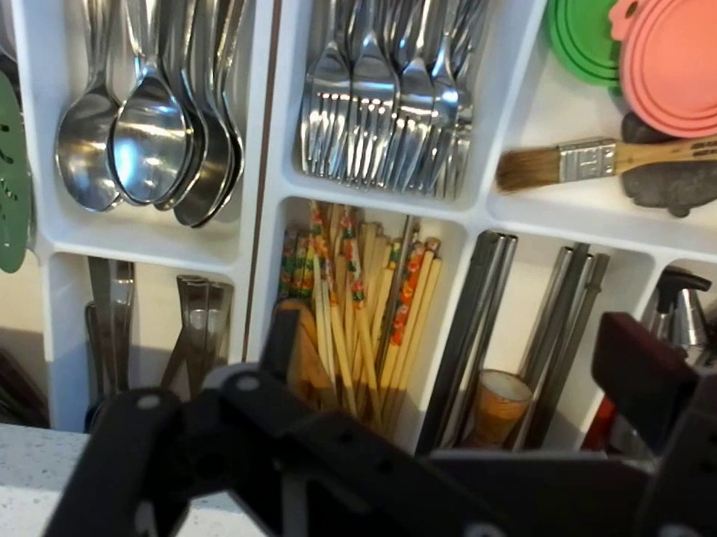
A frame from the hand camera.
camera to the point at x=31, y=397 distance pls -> 41.0 centimetres.
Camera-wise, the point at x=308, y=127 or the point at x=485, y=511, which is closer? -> The point at x=485, y=511, it seems.
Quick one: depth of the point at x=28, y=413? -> I'd say 41.1 centimetres.
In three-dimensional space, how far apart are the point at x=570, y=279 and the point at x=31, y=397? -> ~40.4 centimetres
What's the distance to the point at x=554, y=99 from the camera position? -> Approximately 33.0 centimetres.
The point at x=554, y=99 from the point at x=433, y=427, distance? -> roughly 24.8 centimetres
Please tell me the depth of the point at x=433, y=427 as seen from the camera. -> I'd estimate 42.2 centimetres.
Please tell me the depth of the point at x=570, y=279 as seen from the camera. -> 38.0 centimetres, roughly.
